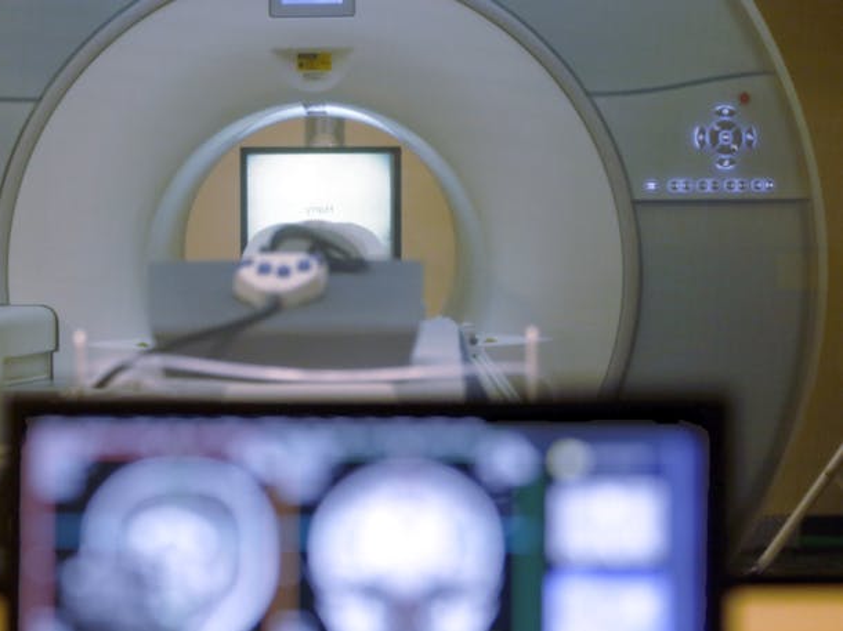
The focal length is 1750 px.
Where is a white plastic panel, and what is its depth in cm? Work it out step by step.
Location: (730, 323)
Opposite edges: (716, 205), (744, 530)
Size in pixels = √((744 − 716)² + (530 − 205)²) = 326 px
True size ≈ 82.0 cm
Depth = focal length × true size ÷ size in pixels = 1750 × 82.0 ÷ 326 = 440.2 cm
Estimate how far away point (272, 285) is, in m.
2.956
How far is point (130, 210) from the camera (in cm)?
454.0
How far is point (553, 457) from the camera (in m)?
2.358
